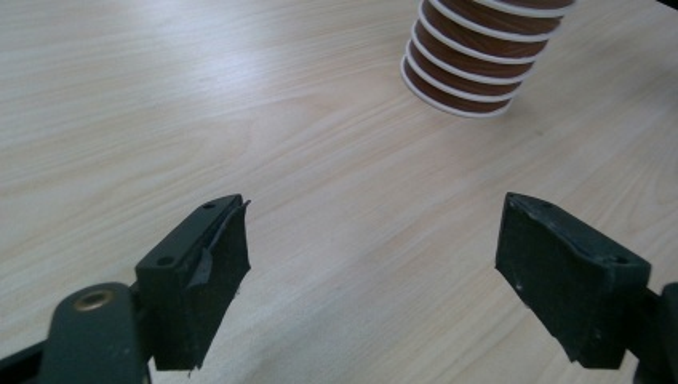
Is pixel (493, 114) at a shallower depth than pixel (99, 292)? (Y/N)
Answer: N
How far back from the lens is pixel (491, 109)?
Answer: 24.0 cm
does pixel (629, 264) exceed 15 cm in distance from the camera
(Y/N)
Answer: N
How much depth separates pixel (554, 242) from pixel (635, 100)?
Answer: 21.4 cm
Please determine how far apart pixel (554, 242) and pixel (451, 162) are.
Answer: 14.2 cm
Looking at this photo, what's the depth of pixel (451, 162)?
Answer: 21.4 cm
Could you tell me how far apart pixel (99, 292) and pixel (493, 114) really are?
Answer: 24.8 cm
